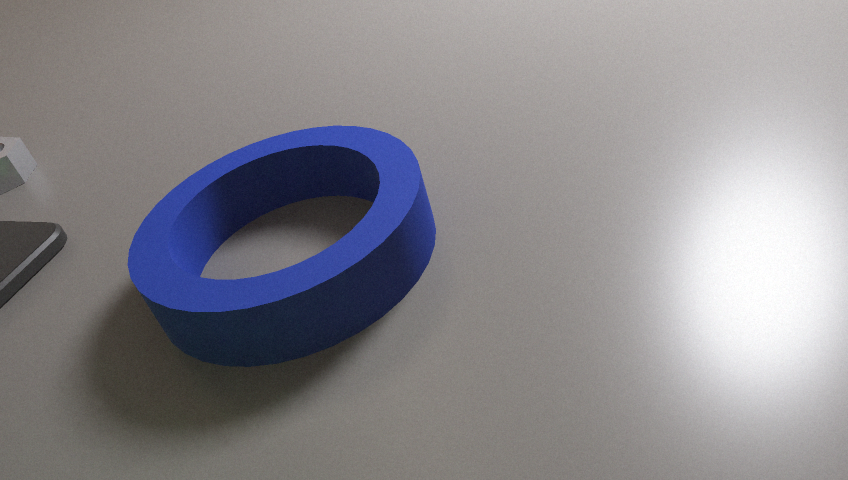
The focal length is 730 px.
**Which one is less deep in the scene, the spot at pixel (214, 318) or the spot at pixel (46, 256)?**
The spot at pixel (214, 318)

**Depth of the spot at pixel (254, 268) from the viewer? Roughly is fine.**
10 inches

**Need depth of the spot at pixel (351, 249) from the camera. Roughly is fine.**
9 inches

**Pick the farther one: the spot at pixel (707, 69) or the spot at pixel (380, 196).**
The spot at pixel (707, 69)

